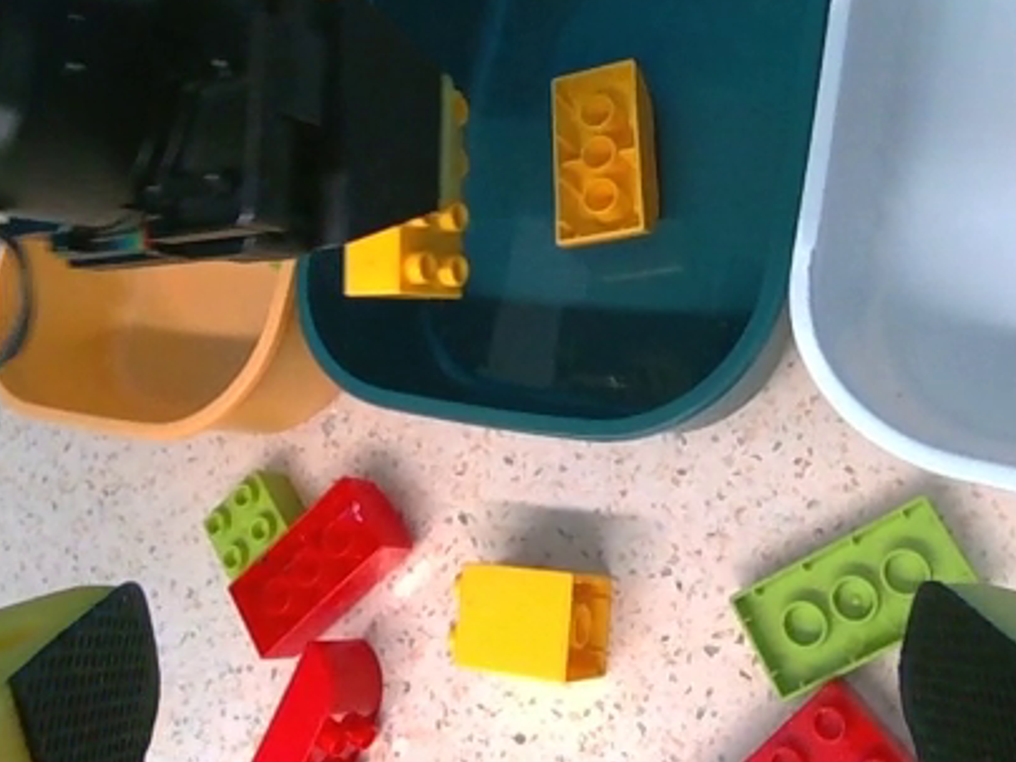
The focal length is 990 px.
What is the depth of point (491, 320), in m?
0.36
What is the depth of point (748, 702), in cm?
29.0
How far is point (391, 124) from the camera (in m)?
0.23
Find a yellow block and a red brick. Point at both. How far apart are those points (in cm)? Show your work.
Yellow block: pixel (531, 624), depth ≈ 29.4 cm
Red brick: pixel (315, 562), depth ≈ 35.1 cm
Offset across the image ≈ 7.6 cm
Depth offset = 35.1 - 29.4 = 5.7 cm
Straight-line distance = sqrt(offset across the image^2 + depth offset^2) = sqrt(7.6^2 + 5.7^2) = 9.5 cm
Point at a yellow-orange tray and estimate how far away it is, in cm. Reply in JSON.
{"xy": [134, 373], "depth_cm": 44.1}
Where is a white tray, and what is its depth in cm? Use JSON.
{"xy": [966, 235], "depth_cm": 29.9}
